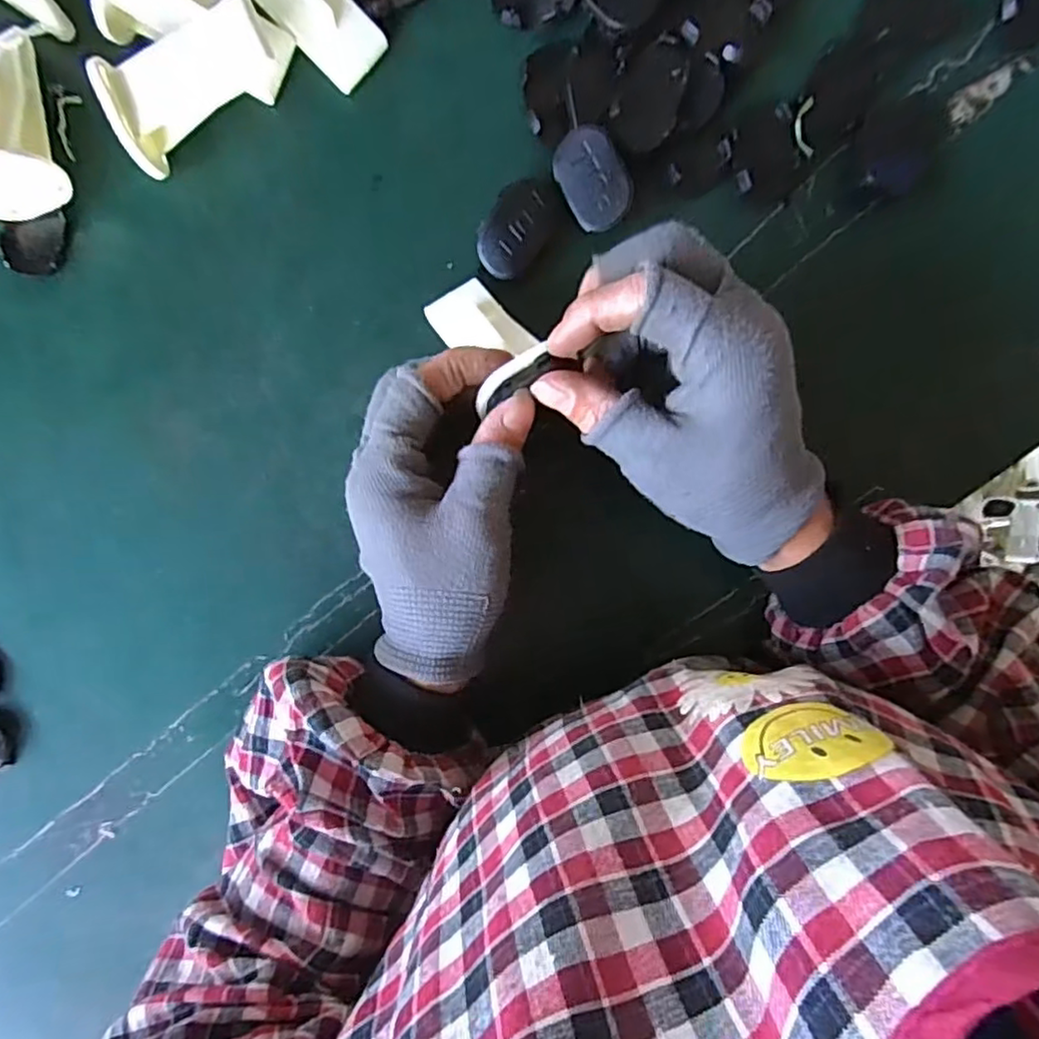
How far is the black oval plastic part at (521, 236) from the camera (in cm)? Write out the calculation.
Opposite edges: (549, 180), (490, 277)
Actual size: about 5.4 cm
Size in the image = sqrt((549 - 490)^2 + (277 - 180)^2) = 114 px
Focal length: about 650 px
Distance = focal length * actual size / size in the image = 650 * 5.4 / 114 = 30.8 cm
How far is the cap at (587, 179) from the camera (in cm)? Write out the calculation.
Opposite edges: (569, 132), (617, 225)
Actual size: about 4.8 cm
Size in the image = sqrt((617 - 569)^2 + (225 - 132)^2) = 105 px
Distance = focal length * actual size / size in the image = 650 * 4.8 / 105 = 29.7 cm
